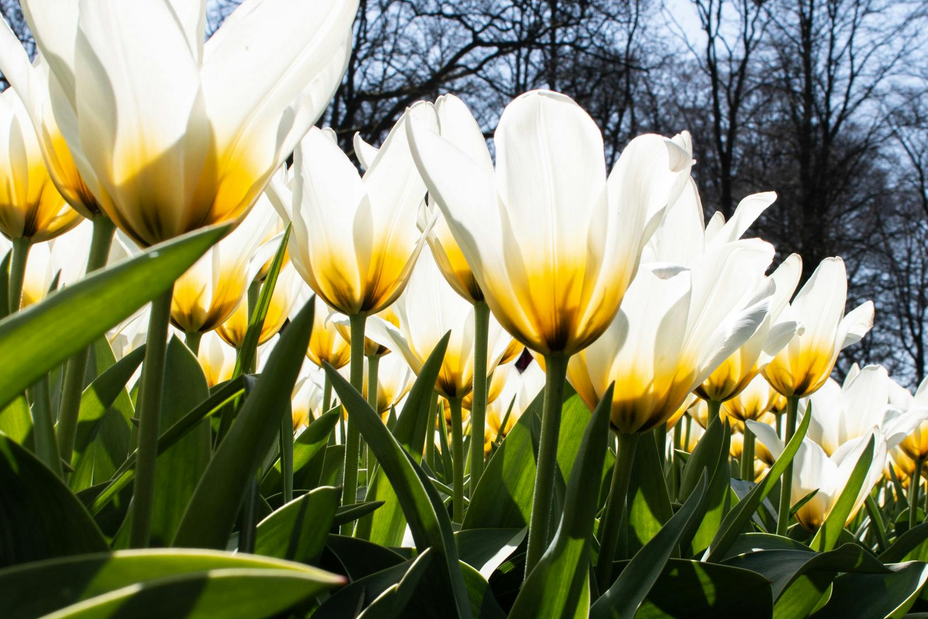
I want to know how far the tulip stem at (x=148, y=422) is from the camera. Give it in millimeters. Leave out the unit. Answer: 371
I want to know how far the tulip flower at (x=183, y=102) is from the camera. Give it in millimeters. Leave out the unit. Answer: 383
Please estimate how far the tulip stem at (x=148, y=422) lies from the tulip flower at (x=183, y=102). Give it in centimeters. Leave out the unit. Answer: 9.0
